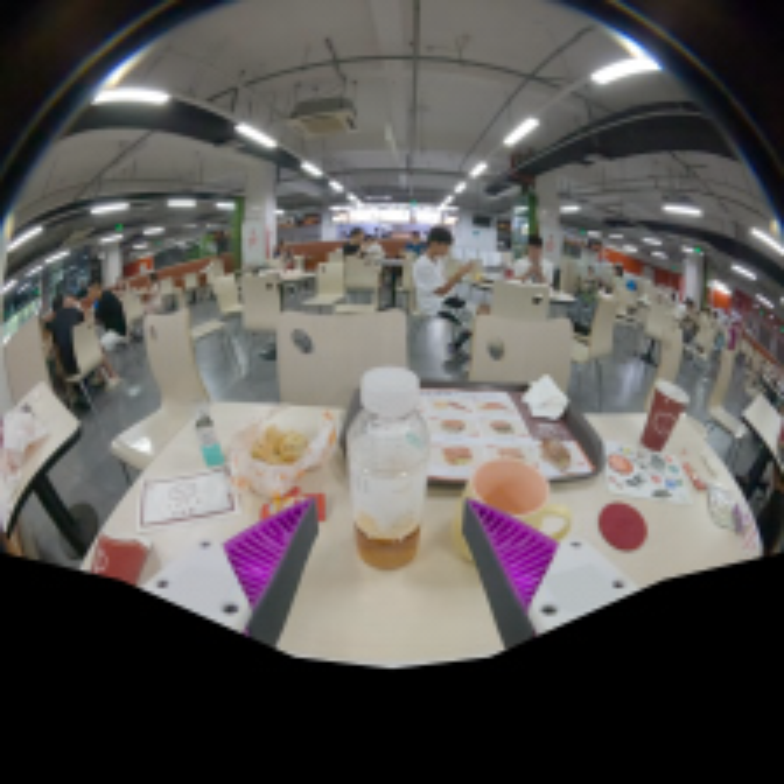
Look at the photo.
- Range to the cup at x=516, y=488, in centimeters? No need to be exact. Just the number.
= 31
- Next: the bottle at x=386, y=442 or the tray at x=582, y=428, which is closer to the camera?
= bottle
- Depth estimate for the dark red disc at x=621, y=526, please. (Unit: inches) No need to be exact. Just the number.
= 11
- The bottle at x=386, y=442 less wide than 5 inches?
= yes
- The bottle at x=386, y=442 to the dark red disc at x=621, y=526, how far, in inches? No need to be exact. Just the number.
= 14
